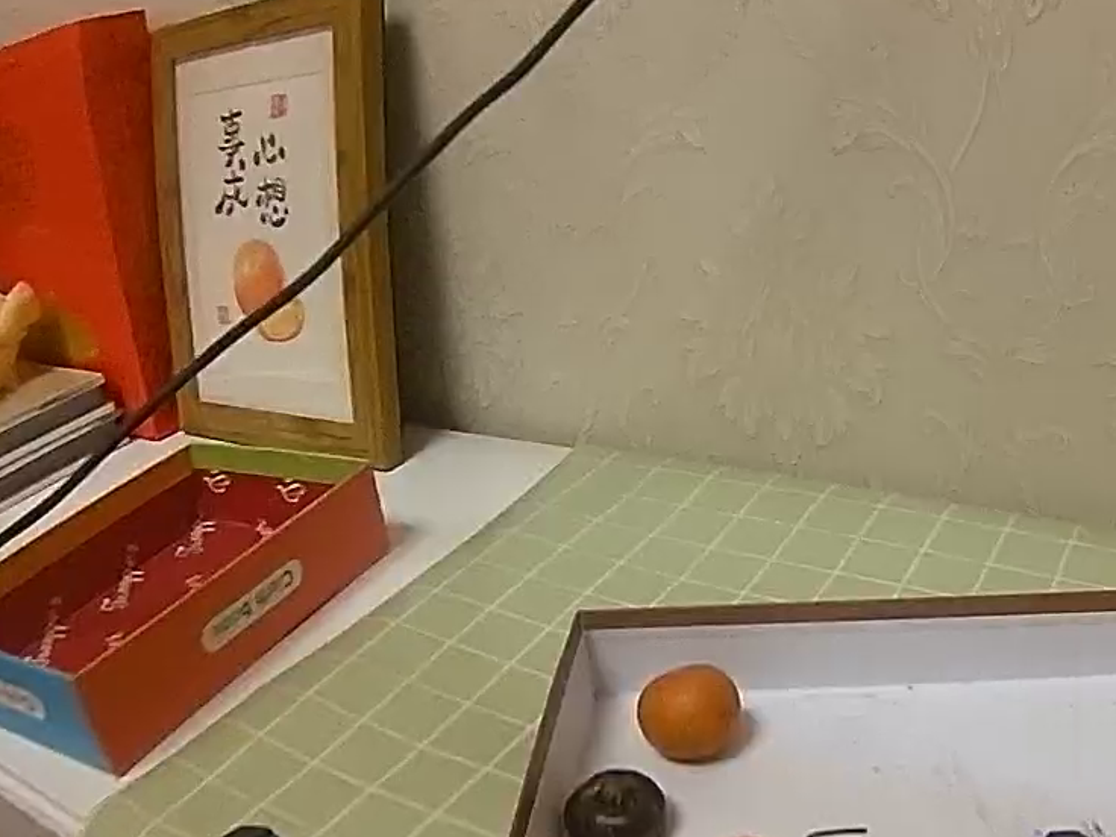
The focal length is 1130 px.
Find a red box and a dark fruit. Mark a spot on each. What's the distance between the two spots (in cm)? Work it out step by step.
Red box: at (55, 114), depth ≈ 77.5 cm
Dark fruit: at (619, 813), depth ≈ 41.9 cm
Offset in the image plane ≈ 67.7 cm
Depth offset = 77.5 - 41.9 = 35.6 cm
Distance = √(offset in the image plane² + depth offset²) = √(67.7² + 35.6²) = 76.5 cm
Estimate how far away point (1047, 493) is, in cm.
64.3
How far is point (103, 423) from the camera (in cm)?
87.1
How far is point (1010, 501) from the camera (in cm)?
65.8
